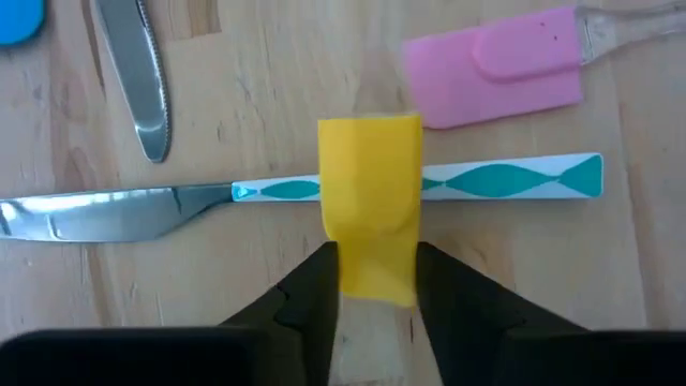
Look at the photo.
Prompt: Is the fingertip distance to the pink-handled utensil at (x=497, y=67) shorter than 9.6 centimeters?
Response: Yes.

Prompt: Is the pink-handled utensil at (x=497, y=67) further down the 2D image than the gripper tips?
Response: No.

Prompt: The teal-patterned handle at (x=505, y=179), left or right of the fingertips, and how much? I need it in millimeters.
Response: Right: 42 millimeters.

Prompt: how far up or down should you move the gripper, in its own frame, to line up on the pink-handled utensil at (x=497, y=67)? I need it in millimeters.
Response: It's 57 millimeters up.

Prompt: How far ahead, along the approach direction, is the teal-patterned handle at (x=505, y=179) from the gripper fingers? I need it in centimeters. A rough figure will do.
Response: About 1 centimeter.

